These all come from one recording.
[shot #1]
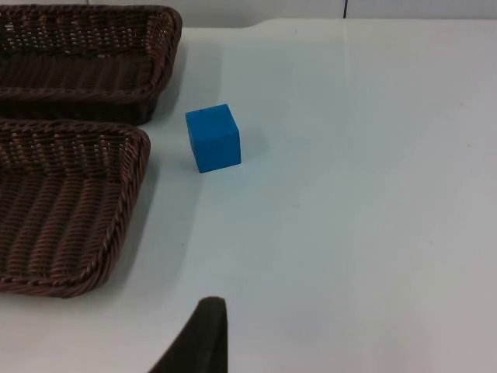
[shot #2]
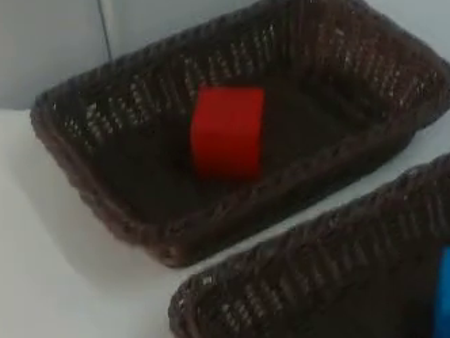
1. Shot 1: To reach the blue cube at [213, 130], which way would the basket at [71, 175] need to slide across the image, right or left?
right
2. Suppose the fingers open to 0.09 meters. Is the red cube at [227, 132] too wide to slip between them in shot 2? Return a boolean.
false
